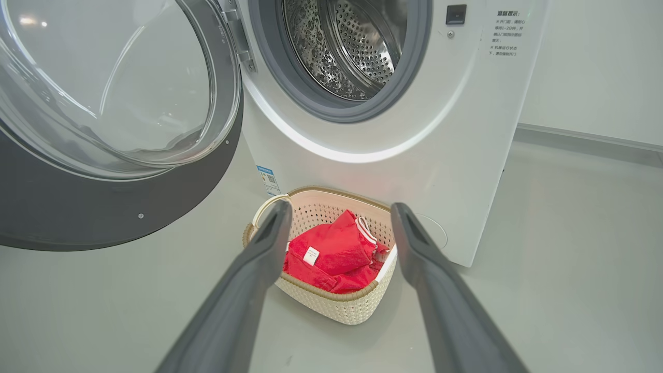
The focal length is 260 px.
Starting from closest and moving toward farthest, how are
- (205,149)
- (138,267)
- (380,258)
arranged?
(205,149) → (380,258) → (138,267)

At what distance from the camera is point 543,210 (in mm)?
666

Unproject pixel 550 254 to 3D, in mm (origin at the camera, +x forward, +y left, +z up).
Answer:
(562, -493, -106)

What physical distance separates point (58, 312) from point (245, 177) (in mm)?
651

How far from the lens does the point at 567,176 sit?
74.8 centimetres

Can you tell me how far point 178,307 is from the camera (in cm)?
58.3

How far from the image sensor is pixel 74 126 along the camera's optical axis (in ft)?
0.91

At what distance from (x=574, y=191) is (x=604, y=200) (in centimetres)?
7.0

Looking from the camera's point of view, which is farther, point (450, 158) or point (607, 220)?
point (607, 220)

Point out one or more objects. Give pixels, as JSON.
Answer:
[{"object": "perforated steel drum", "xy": [352, 46]}]

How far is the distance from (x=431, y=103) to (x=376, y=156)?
132mm

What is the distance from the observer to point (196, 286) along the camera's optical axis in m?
0.62

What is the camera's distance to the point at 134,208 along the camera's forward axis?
1.137ft

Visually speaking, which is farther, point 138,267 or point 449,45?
point 138,267

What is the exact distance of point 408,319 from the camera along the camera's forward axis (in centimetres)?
49.9

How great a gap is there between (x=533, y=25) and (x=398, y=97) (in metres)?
0.19

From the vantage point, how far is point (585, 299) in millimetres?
474

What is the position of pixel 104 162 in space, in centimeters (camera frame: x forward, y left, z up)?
(30.1, 27.4, 5.4)
